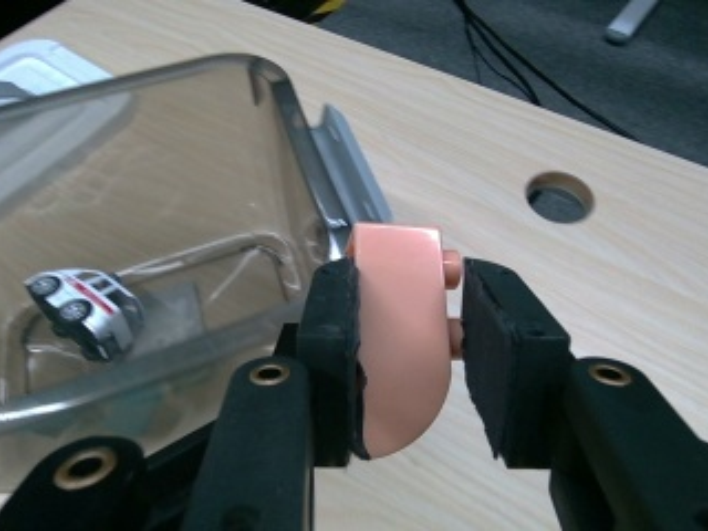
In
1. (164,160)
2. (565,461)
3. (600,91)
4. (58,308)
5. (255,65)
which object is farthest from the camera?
(600,91)

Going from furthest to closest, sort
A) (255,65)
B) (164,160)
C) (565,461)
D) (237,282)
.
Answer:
(237,282) > (164,160) > (255,65) > (565,461)

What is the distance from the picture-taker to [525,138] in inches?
14.98

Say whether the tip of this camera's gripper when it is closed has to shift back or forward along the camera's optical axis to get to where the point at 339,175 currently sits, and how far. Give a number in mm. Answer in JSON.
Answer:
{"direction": "forward", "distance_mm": 120}

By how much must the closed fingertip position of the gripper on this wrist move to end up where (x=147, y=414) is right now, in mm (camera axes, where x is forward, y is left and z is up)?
(108, 106, -61)

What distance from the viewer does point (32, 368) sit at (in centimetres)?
30.3

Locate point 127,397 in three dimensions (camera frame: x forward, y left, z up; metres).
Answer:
(0.160, 0.075, -0.043)

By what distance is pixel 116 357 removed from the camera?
11.58 inches

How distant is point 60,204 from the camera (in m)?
0.372

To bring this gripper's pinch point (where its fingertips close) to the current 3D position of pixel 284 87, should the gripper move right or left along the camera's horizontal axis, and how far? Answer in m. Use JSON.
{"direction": "left", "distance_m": 0.046}

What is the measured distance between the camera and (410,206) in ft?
1.154

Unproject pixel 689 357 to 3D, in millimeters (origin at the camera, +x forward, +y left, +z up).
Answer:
(280, -201, -55)

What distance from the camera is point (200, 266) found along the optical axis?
0.333 meters

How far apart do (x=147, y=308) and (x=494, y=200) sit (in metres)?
0.252

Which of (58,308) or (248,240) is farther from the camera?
(248,240)

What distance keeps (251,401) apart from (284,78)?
203mm

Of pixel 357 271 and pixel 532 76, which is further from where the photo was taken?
pixel 532 76

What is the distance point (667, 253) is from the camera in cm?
31.8

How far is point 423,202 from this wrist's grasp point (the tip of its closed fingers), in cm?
25.0

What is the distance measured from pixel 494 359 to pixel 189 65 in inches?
8.97

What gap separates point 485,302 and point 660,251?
0.977 feet

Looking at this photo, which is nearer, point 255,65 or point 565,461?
point 565,461

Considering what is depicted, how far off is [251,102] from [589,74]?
4.601ft

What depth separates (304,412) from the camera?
0.207ft

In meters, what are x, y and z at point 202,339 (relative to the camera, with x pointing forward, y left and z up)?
(0.164, 0.051, -0.025)

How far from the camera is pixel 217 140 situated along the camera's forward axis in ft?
0.936

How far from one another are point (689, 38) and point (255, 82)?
5.569 feet
